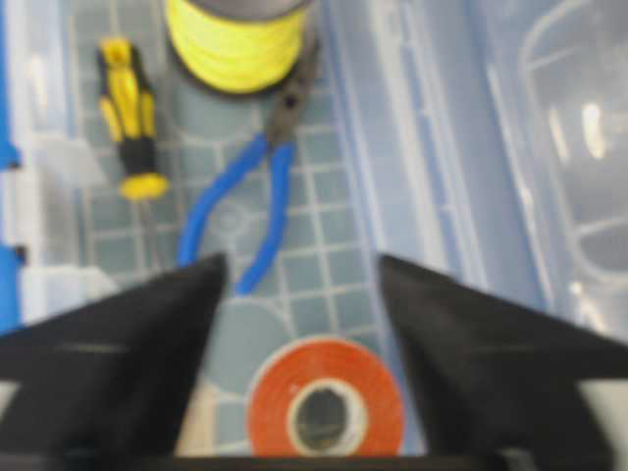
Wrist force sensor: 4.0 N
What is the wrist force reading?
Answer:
4.0 N
Between the spot at (454, 351) and the red-and-white tape roll at (324, 413), how far is it? I need it in centimeters. Digits only.
Answer:
24.7
Estimate the extra distance from the camera to the spot at (312, 183) compared with the spot at (454, 351). I need it in centimeters. Digits only.
Answer:
27.7
Is the red-and-white tape roll at (324, 413) more distant from the camera than 17 centimetres? True or false?
Answer:
true
depth of the spot at (312, 85)
I need it in centimeters. Digits only.
Answer:
38.6
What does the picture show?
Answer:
Black gripper fingers are above a clear plastic container holding a screwdriver, blue-handled pliers, a yellow spool and a roll of red tape.
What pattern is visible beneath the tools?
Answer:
There is a grid of pale lines on a grey-green background.
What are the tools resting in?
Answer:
A clear plastic container
